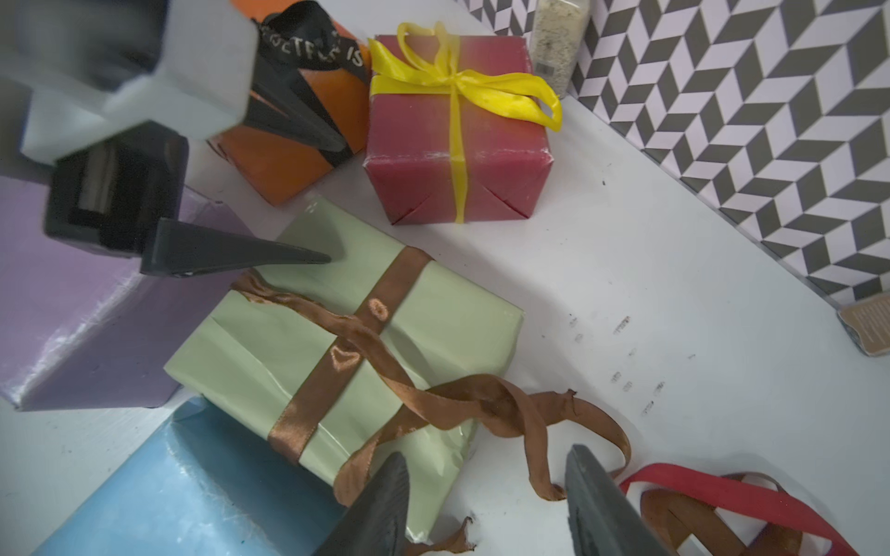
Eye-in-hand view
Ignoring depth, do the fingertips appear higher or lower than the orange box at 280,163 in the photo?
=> lower
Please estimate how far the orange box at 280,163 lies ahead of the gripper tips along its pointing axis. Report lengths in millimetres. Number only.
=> 224
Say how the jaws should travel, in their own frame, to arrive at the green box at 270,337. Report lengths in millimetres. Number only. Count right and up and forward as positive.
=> (-116, -22, 91)
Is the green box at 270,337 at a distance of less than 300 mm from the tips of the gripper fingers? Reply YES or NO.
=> YES
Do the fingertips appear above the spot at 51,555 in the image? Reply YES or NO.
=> YES
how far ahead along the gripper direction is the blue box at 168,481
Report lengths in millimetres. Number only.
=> 30
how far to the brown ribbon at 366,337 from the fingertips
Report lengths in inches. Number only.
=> 4.3
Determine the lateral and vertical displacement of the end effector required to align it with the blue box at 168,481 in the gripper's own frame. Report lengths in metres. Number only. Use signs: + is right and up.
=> (-0.140, -0.055)
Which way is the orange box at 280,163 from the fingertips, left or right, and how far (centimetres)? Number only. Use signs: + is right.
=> -15.9
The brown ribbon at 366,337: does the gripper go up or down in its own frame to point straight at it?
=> down
